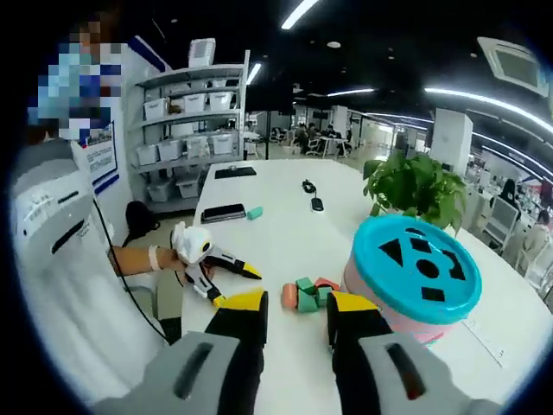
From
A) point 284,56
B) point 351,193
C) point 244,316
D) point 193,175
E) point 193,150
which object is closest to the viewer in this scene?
point 244,316

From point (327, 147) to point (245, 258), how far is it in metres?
6.30

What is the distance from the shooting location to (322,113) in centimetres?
561.3

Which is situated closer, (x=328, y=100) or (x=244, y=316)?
(x=244, y=316)

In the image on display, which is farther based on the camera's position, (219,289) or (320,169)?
(320,169)

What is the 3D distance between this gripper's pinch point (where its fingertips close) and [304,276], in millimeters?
297

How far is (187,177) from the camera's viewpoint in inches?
89.09

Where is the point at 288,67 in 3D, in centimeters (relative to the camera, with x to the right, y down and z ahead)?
(-8.8, -335.3, 328.5)

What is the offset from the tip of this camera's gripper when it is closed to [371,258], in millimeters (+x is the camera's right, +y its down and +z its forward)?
(74, -4, 51)

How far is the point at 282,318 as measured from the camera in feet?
0.98

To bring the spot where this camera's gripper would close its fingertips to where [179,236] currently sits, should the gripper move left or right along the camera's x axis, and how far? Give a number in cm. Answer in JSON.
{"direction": "left", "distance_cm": 22.1}

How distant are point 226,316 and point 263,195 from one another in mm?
777

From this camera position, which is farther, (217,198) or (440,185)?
(217,198)

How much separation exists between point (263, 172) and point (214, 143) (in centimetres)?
124.3

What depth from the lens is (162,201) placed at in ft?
6.69

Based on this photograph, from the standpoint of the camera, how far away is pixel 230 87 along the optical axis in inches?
96.36

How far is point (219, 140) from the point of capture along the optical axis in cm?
200.0

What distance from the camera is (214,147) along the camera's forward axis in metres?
2.02

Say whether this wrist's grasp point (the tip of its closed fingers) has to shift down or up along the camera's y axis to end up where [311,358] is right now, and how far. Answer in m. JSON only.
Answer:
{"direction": "down", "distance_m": 0.187}

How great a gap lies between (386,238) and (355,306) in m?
0.17

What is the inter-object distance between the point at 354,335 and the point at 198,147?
2.32 m

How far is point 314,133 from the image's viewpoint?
592.4cm

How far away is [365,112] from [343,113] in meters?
0.79

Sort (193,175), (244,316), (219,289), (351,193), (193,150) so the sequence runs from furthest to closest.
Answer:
(193,175) > (193,150) > (351,193) > (219,289) > (244,316)

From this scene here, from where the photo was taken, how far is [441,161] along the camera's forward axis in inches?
153.65

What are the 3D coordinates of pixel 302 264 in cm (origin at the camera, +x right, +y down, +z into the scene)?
(2.8, 13.5, 44.2)

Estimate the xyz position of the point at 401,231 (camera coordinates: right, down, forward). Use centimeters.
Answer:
(16.5, 3.0, 23.9)
